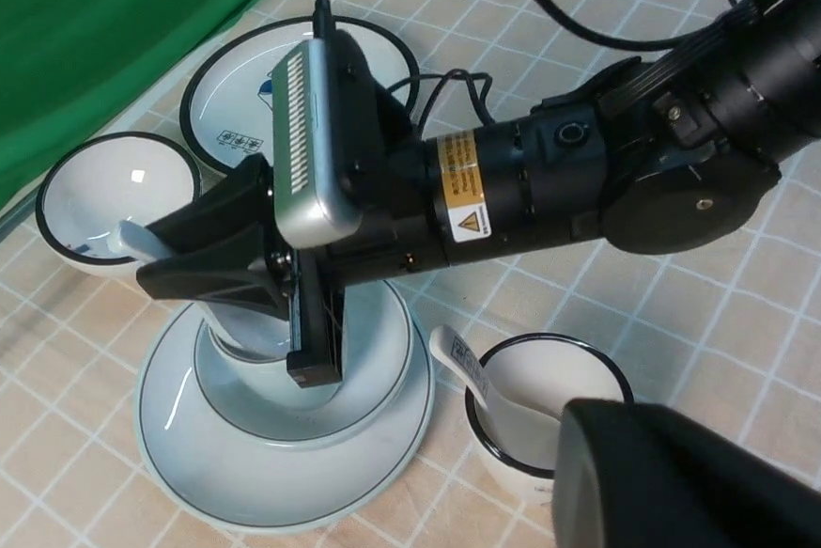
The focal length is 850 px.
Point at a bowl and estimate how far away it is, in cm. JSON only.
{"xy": [124, 179], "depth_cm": 60.7}
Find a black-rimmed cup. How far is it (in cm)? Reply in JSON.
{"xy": [549, 369], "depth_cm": 44.2}
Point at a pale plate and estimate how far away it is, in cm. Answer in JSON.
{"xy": [253, 484], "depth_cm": 47.8}
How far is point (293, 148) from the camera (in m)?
0.31
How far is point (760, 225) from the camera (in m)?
0.54
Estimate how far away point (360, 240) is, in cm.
35.7
